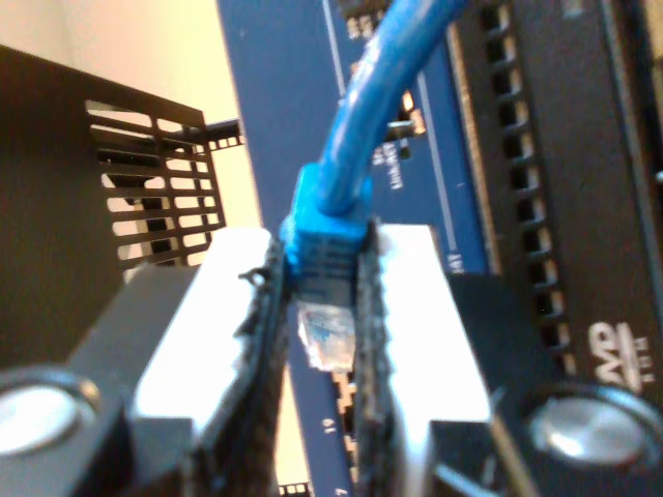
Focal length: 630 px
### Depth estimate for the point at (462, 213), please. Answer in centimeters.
12.5 cm

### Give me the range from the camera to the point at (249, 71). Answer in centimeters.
13.0 cm

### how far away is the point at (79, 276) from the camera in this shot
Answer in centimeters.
33.0 cm

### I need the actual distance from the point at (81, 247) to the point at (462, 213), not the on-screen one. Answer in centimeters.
26.6 cm

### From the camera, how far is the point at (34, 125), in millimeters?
316 mm

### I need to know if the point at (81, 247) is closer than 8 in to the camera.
No

